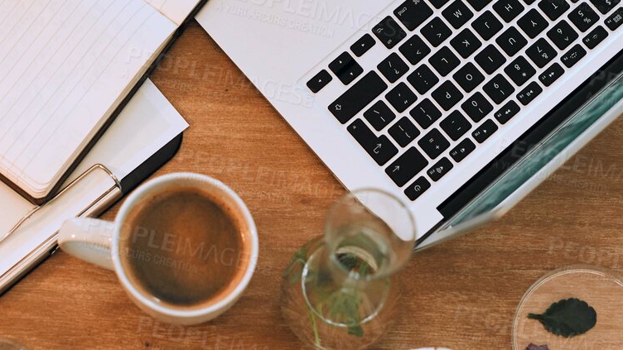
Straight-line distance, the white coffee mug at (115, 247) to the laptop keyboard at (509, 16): 12.2 in.
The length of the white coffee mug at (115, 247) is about 4.7 in.
